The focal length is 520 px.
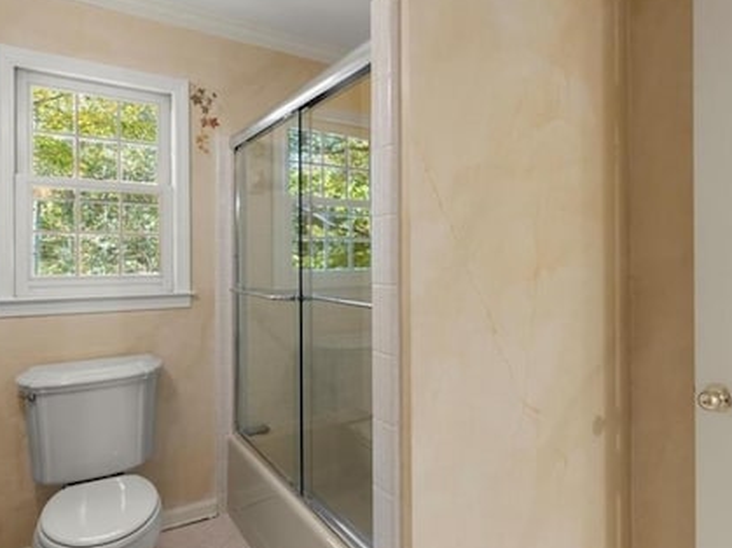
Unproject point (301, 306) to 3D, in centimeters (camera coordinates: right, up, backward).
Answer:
(-24, -12, -198)

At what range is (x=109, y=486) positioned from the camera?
1900 millimetres

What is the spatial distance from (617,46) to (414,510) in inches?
50.2

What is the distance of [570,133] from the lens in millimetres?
1244

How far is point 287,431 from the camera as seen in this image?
209 centimetres

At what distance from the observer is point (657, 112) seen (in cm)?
130

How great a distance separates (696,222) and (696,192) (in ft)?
0.23

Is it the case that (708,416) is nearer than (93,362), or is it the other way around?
(708,416)

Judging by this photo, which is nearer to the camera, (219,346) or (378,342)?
(378,342)

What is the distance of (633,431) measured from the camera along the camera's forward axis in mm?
1405

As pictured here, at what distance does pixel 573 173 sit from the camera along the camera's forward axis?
126cm

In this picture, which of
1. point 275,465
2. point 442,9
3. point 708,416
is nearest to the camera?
point 442,9

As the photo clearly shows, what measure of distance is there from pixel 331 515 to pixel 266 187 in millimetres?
1280

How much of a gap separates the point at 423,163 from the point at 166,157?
5.50ft

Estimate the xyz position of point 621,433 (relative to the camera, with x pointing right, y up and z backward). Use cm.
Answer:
(70, -44, -140)

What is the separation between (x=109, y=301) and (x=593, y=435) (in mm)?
1864

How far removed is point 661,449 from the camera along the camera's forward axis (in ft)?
4.40

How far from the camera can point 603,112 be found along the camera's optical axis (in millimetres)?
1321

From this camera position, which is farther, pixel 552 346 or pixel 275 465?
pixel 275 465

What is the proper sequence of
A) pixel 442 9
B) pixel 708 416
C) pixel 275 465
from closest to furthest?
1. pixel 442 9
2. pixel 708 416
3. pixel 275 465

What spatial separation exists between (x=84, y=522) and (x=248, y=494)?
2.23 ft

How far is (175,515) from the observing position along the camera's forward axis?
236cm

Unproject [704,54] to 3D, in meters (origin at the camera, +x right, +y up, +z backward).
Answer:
(0.80, 0.52, -1.15)
